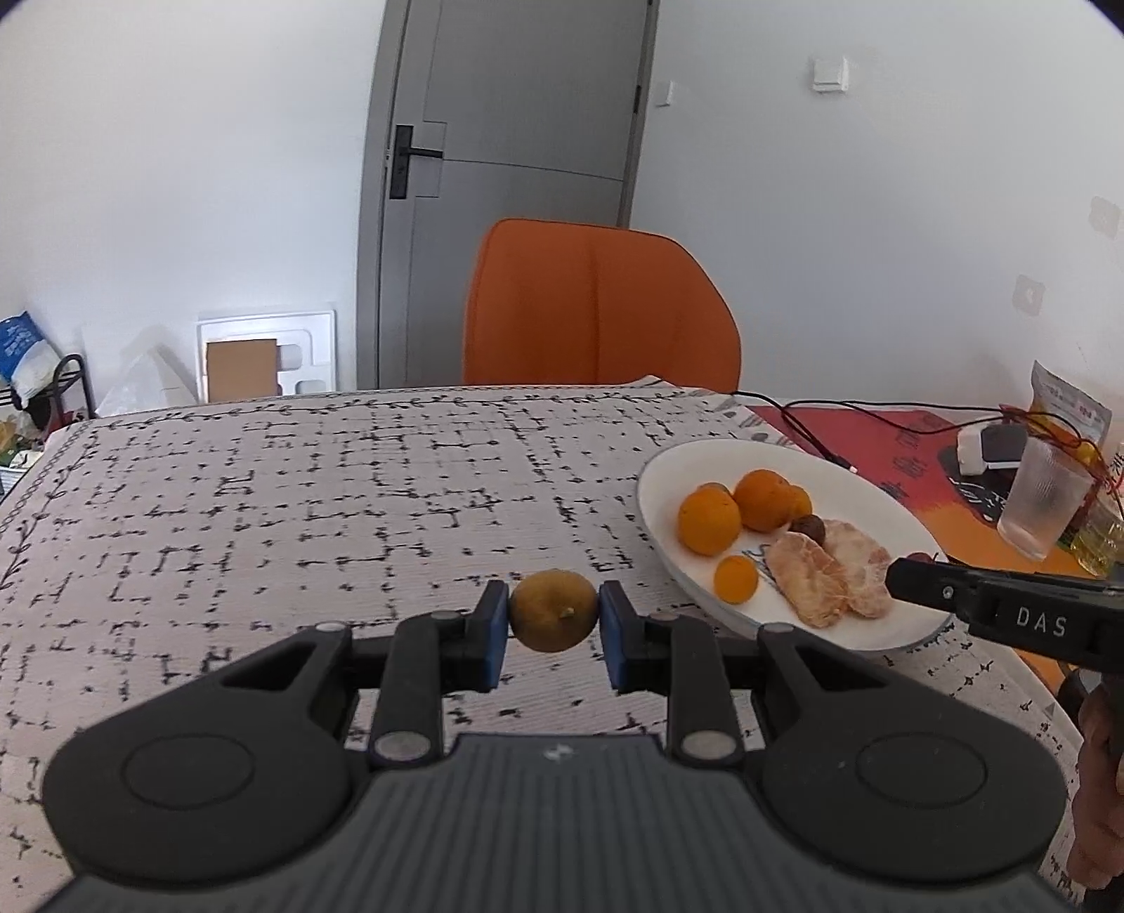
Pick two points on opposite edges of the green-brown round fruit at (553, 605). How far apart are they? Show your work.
Actual size: about 2.2 cm
Edges: (553, 569), (553, 652)
Size in pixels = 652 - 569 = 83 px
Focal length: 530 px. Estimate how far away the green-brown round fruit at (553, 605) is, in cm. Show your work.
Distance = focal length * actual size / size in pixels = 530 * 2.2 / 83 = 14.0 cm
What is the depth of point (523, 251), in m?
0.69
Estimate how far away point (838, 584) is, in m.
0.26
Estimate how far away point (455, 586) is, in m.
0.26
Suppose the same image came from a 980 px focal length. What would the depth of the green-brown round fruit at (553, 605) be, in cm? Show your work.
Distance = focal length * actual size / size in pixels = 980 * 2.2 / 83 = 26.0 cm
